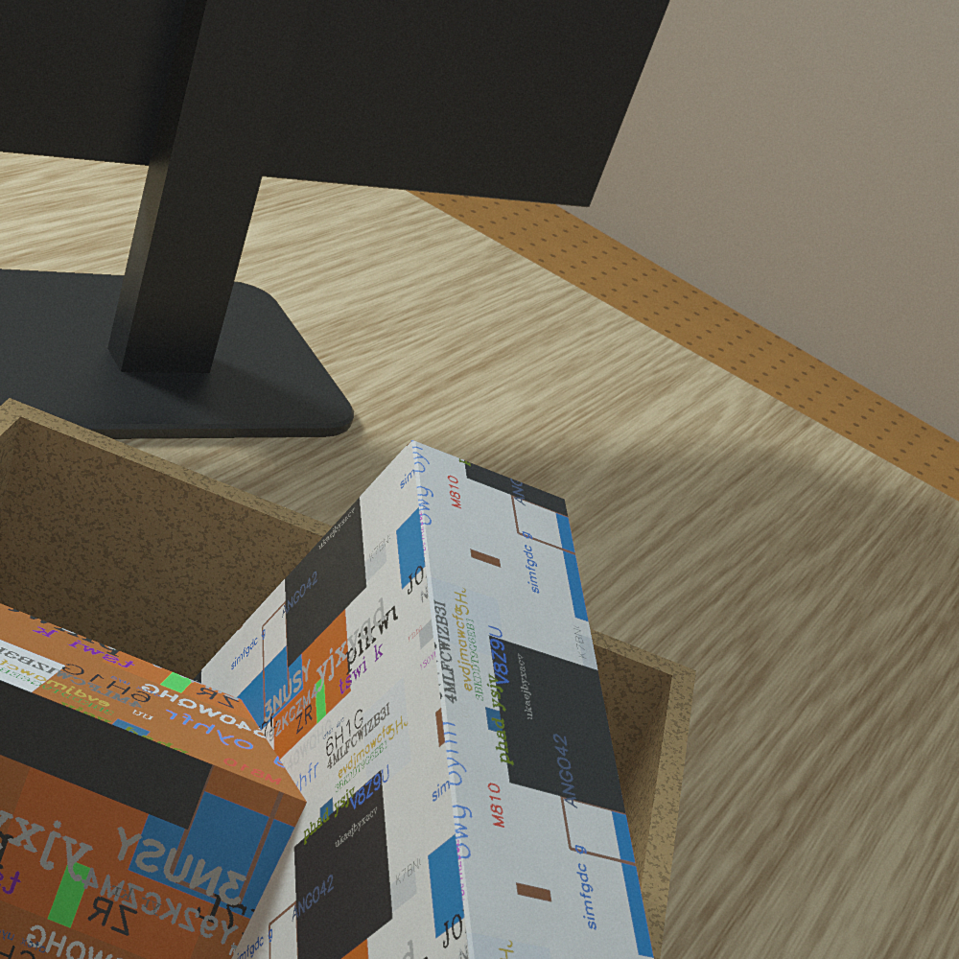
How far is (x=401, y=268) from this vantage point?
114.2 centimetres

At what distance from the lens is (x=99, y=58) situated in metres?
0.79

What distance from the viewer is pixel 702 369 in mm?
1166

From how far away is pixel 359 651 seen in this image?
0.43m

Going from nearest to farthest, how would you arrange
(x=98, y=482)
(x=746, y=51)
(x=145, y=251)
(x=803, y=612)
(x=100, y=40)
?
(x=98, y=482) < (x=100, y=40) < (x=145, y=251) < (x=803, y=612) < (x=746, y=51)

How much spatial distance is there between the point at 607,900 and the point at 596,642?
0.24 metres

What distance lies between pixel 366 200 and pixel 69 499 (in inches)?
25.44

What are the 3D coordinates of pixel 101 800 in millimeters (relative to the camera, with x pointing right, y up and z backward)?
(-106, -90, -430)

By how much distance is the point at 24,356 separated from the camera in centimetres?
85.9

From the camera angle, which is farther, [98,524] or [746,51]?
[746,51]

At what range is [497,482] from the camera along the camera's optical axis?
45.5cm

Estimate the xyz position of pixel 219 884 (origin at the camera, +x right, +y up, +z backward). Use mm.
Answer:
(-73, -114, -432)

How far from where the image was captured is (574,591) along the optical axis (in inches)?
17.52

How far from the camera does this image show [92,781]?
430mm

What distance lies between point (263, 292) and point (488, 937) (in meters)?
0.72

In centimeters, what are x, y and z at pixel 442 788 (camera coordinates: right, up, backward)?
(-0.9, -7.5, -37.2)

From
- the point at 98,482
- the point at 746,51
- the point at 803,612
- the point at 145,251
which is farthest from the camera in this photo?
the point at 746,51

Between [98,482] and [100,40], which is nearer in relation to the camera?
[98,482]

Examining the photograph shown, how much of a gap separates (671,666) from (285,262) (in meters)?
0.57

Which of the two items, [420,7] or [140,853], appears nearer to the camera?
[140,853]

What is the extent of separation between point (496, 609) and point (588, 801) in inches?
2.29

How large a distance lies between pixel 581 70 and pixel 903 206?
6.964 feet

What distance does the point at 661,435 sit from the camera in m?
1.05
